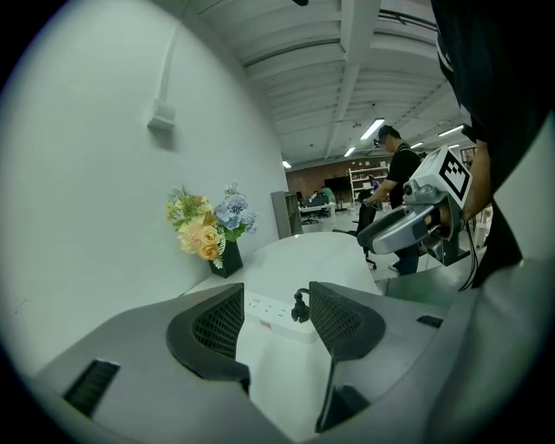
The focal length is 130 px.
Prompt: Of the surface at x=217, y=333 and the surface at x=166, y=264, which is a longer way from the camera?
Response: surface at x=166, y=264

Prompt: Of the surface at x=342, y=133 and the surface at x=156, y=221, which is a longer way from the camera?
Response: surface at x=342, y=133

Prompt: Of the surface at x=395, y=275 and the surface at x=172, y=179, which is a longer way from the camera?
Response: surface at x=395, y=275

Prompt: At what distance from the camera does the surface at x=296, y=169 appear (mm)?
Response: 4827

